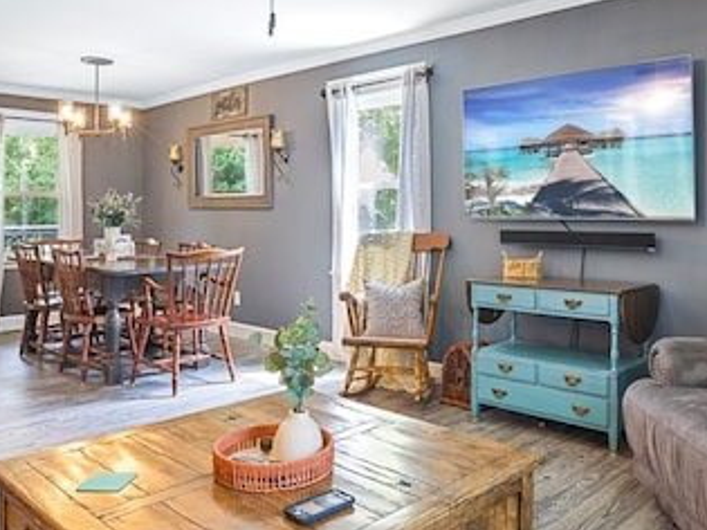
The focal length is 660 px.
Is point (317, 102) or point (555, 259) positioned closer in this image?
point (555, 259)

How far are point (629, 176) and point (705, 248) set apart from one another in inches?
21.7

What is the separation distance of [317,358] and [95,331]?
16.4 feet

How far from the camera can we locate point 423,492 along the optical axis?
67.2 inches

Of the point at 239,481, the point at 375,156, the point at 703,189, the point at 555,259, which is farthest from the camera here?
the point at 375,156

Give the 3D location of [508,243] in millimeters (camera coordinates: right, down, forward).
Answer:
(1013, -144, 4185)

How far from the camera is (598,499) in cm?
276

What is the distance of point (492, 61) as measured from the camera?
4.20 meters

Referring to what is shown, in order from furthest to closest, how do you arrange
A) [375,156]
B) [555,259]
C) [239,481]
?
[375,156], [555,259], [239,481]

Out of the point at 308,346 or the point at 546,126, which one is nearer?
the point at 308,346

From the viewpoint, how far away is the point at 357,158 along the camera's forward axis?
5166mm

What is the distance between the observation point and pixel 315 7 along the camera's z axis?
13.4ft

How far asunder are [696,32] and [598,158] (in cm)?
83

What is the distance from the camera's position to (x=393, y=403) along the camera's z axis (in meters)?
4.28

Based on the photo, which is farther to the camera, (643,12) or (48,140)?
(48,140)

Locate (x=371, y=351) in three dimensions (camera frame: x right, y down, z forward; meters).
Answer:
(0.15, 0.58, 4.61)

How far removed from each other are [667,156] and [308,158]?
3086mm

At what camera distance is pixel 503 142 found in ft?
13.4

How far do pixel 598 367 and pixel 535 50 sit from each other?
197cm

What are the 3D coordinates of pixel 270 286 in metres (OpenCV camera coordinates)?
(-0.72, 0.18, 6.15)

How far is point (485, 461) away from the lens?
6.17ft

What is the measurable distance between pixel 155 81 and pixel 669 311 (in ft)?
17.3

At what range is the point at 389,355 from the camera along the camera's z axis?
4.53 m
